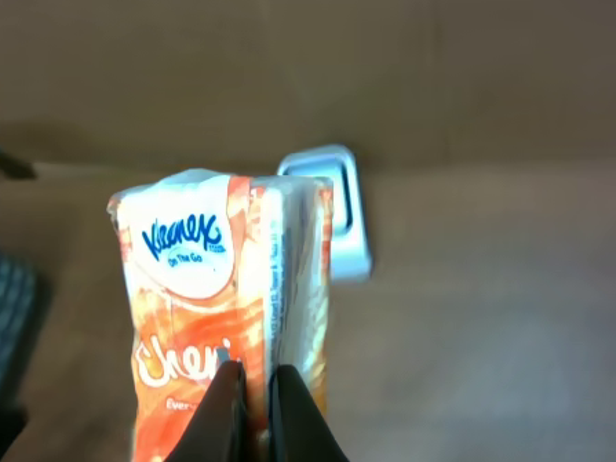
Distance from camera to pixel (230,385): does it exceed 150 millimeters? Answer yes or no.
no

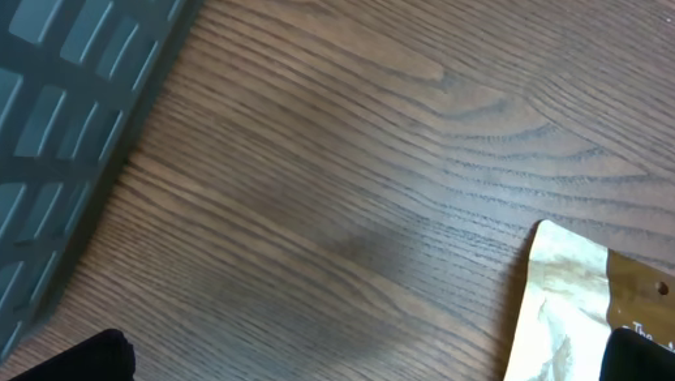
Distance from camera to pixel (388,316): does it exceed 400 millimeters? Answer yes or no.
no

